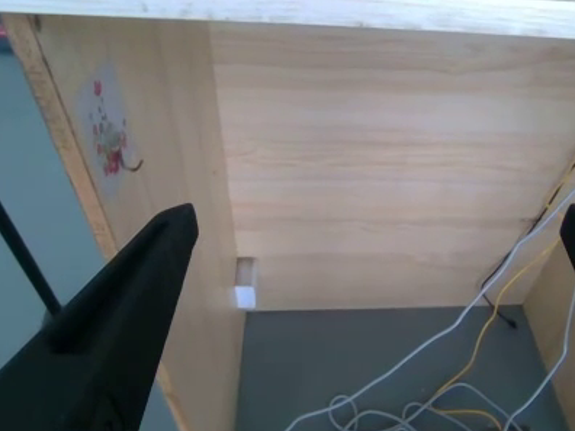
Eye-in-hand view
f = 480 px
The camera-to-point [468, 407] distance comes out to 103.8 centimetres.
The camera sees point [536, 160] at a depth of 90.1 centimetres.
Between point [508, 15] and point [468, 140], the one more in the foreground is point [508, 15].
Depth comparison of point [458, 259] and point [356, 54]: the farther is point [458, 259].
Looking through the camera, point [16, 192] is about 137.6 centimetres away.
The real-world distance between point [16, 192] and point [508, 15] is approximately 140.5 centimetres.
